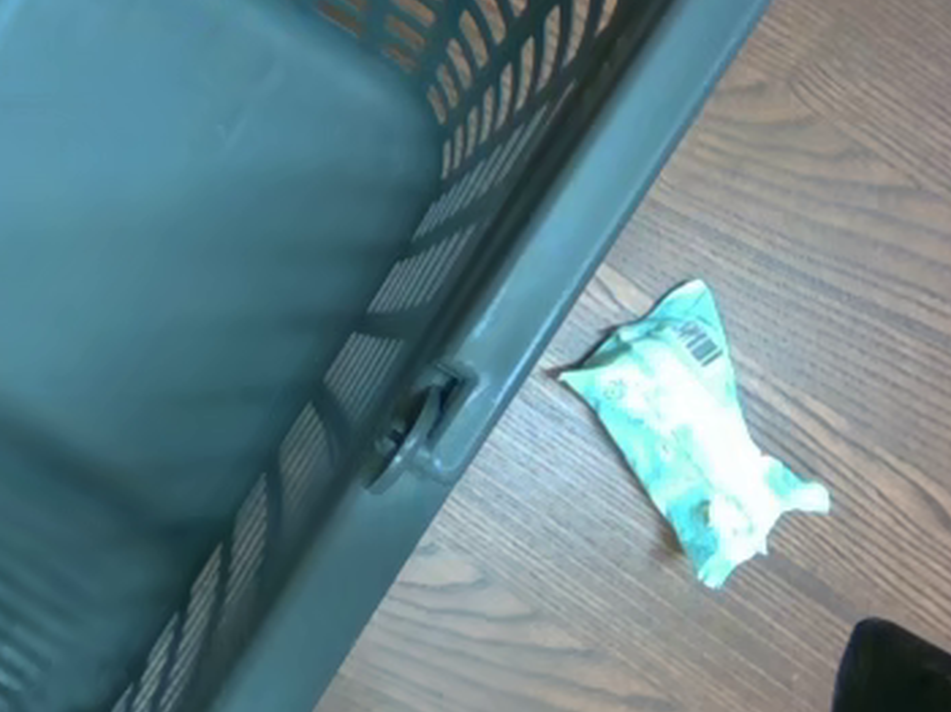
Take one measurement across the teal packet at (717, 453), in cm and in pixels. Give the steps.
Real span ≈ 12.2 cm
Opposite edges: (628, 325), (769, 528)
Apparent span = √((769 − 628)² + (528 − 325)²) = 247 px
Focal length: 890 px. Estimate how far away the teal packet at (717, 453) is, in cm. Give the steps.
Depth = focal length × real span ÷ apparent span = 890 × 12.2 ÷ 247 = 44.0 cm
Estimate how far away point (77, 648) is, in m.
0.414
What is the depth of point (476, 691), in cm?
43.6
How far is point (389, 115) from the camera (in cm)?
41.7
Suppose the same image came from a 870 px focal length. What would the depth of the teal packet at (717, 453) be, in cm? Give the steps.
Depth = focal length × real span ÷ apparent span = 870 × 12.2 ÷ 247 = 43.0 cm
